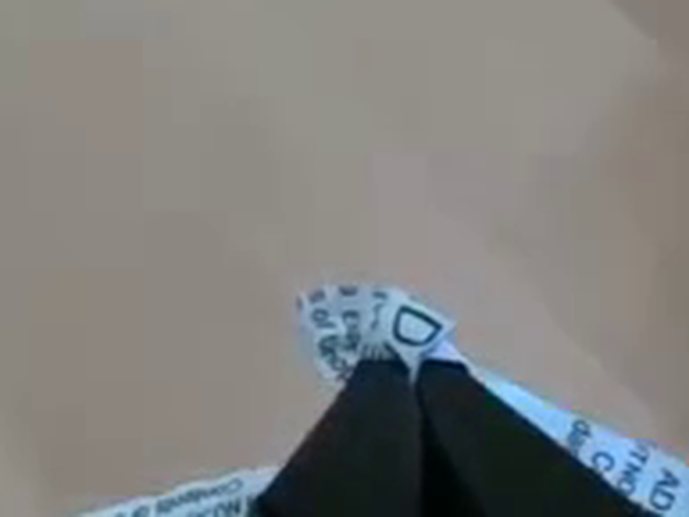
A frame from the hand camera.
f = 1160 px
how far is it the surface at (276, 408) to the surface at (219, 101)
Answer: 2.5 in
I wonder if the surface at (401, 433) is further away from the camera than the surface at (615, 315).
Answer: no
The surface at (155, 383) — depth?
Answer: 8.4 in
what depth is the surface at (276, 408) at
Answer: 8.2 in
I need to know if the surface at (583, 5) is closer than 10 in to the camera.
Answer: yes
Judge whether the surface at (219, 101) lies more than 14 in away from the camera.
Answer: no
Need depth of the surface at (151, 133) from the camera.
Answer: 9.1 in
